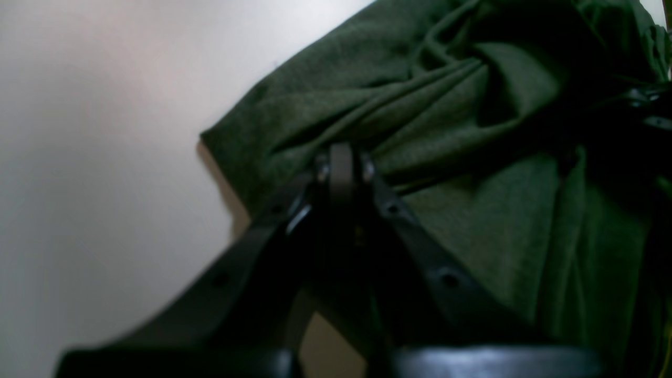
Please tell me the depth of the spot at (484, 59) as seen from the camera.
143 millimeters
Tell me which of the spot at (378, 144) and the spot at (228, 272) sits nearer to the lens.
the spot at (228, 272)
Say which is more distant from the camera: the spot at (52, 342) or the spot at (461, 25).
the spot at (461, 25)
